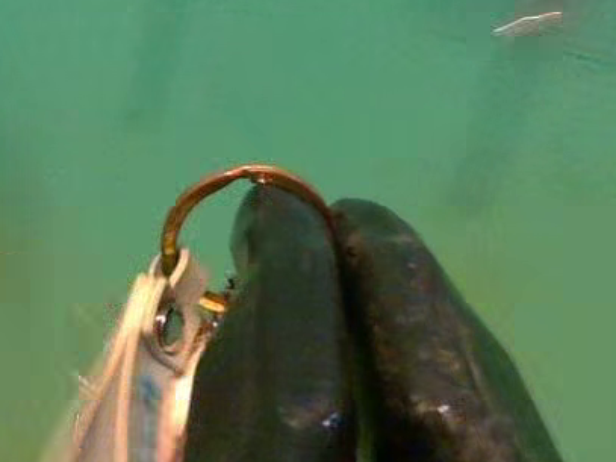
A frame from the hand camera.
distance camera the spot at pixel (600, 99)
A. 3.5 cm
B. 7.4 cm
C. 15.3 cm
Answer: C
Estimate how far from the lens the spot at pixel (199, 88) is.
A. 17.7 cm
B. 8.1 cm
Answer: A
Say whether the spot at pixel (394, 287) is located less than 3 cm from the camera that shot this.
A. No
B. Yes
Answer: A
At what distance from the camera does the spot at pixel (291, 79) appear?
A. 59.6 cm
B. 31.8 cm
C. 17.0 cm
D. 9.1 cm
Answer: C
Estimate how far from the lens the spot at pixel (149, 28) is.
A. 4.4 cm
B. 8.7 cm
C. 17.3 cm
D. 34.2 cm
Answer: C
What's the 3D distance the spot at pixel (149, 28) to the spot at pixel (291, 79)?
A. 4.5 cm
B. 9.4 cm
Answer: A
